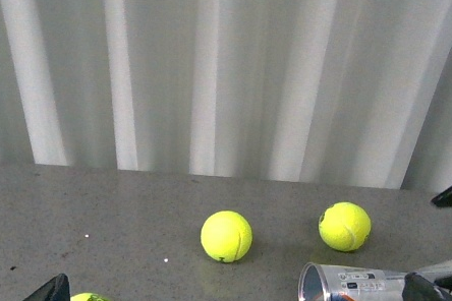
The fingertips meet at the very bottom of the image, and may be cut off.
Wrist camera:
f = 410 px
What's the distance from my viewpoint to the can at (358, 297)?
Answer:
Somewhere near 39.7 cm.
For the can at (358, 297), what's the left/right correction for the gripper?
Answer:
About 15.3 cm right.
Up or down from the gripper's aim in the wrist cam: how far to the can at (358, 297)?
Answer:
That's 20.7 cm down, gripper frame.
